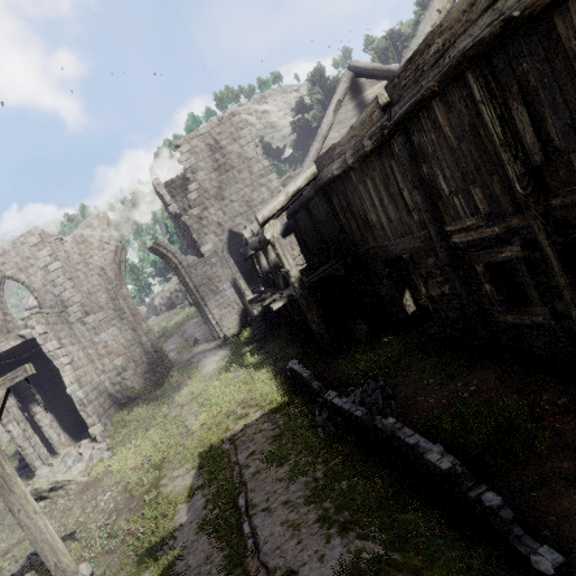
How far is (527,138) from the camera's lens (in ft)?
20.7

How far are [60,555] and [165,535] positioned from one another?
2.38m

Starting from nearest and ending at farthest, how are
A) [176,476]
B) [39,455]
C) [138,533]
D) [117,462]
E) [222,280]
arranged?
[138,533] → [176,476] → [117,462] → [39,455] → [222,280]

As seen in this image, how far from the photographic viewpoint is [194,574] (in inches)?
258

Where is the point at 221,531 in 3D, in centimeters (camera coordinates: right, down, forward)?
(-128, 467, 741)

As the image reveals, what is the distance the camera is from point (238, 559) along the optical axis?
6460 millimetres

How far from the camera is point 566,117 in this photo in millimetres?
5760

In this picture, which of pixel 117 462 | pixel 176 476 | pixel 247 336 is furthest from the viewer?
pixel 247 336

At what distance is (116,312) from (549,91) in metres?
21.5

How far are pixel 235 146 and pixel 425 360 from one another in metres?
18.8

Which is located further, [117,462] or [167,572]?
[117,462]

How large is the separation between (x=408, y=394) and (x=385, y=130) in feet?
18.1

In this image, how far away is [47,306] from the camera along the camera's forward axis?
843 inches

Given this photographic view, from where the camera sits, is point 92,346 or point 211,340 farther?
point 211,340

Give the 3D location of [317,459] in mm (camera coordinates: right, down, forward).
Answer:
(584, 3512, 8261)

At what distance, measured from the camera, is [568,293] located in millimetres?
6727

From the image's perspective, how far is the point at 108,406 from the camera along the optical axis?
19574 mm

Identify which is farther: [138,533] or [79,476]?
[79,476]

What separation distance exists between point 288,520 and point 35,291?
20.3 m

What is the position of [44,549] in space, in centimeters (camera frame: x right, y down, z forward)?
(-405, 435, 605)

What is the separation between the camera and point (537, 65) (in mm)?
5810

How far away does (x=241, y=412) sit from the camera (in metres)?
12.5

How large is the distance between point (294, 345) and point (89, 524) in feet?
31.3
